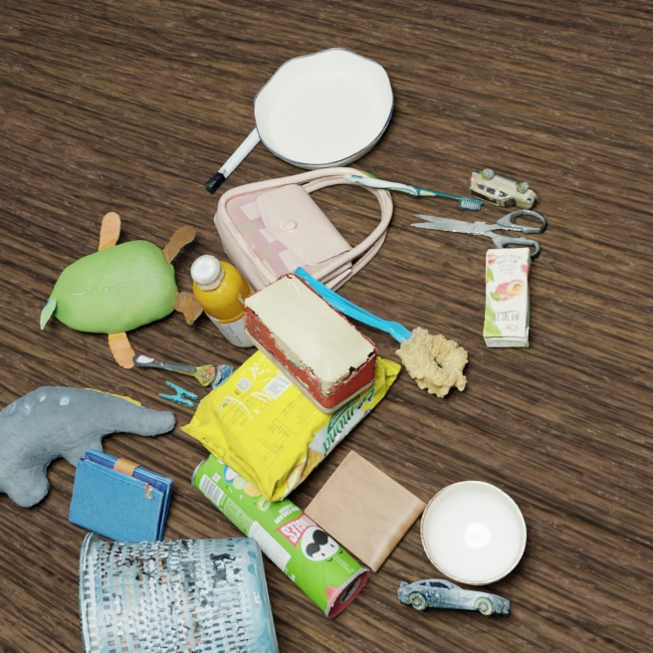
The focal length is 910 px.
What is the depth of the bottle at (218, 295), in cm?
117.6
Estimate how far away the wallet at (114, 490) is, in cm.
117.2
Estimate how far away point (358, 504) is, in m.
1.091
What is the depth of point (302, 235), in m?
1.212
